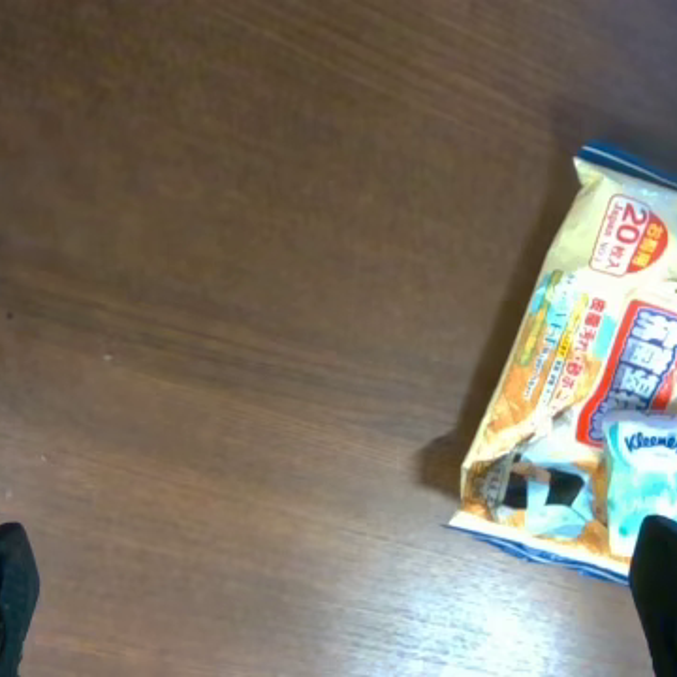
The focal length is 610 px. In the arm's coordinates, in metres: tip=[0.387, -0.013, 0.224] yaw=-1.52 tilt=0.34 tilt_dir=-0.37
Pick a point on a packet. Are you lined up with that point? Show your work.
Packet: at (672, 252)
Going straight down, the gripper lands at: (276, 337)
Offset right in the picture ≈ 0.205 m
Offset up in the picture ≈ 0.047 m
Picture right, in the arm's axes = (cos(yaw), sin(yaw)) = (cos(-1.52), sin(-1.52)) = (0.051, -0.999)
Picture up, in the arm's axes = (-sin(yaw), cos(yaw)) = (0.999, 0.051)
Move = offset right · picture right + offset up · picture up = 0.205 · (0.051, -0.999) + 0.047 · (0.999, 0.051) = (0.057, -0.202) m
Goal = tip + move = (0.387, -0.013) + (0.057, -0.202) = (0.444, -0.215) m
Distance to move = √(0.057² + (-0.202)²) = 0.210 m
Lined up (within 0.02 m)? 0.210 ≥ 0.02, so no
